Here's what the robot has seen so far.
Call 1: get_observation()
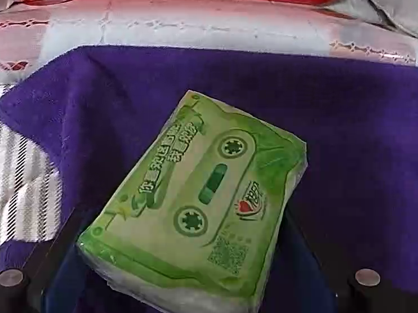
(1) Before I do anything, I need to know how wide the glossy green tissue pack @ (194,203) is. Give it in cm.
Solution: about 5.0 cm
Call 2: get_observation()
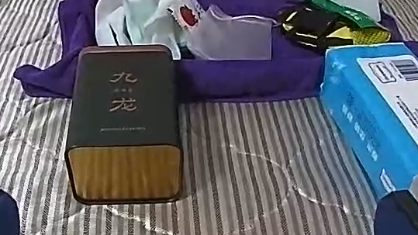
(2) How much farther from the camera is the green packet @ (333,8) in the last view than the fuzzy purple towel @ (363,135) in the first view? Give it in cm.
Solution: 25.8 cm
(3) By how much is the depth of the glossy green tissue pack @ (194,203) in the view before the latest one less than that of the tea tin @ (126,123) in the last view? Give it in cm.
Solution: 22.4 cm
